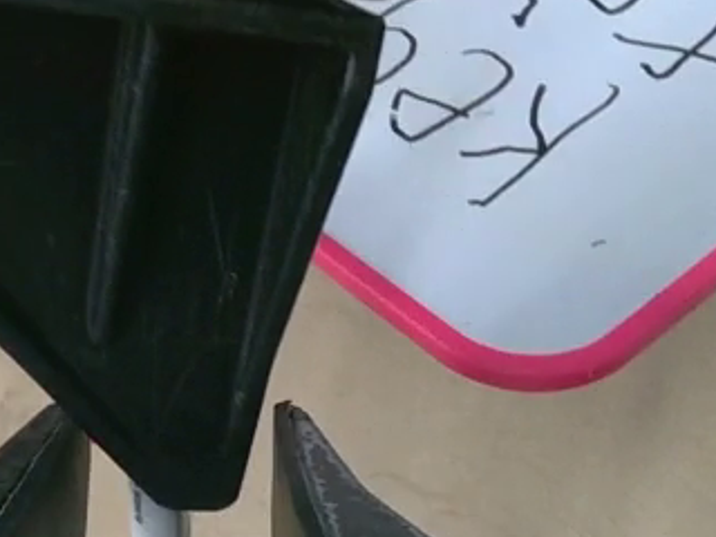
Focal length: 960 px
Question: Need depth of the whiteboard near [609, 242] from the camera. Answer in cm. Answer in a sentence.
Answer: It's roughly 21.5 cm from the lens.

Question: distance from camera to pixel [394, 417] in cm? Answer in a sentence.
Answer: It's roughly 38.9 cm from the lens.

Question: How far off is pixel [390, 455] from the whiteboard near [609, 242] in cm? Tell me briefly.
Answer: roughly 19.2 cm

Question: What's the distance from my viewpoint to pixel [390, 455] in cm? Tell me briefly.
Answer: About 38.6 cm from the camera.

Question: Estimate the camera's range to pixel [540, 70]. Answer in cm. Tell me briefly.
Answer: Roughly 26.3 cm from the viewpoint.

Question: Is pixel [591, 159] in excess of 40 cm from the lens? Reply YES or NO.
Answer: NO

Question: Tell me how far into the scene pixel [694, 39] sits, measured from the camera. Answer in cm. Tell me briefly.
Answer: Roughly 27.0 cm from the viewpoint.

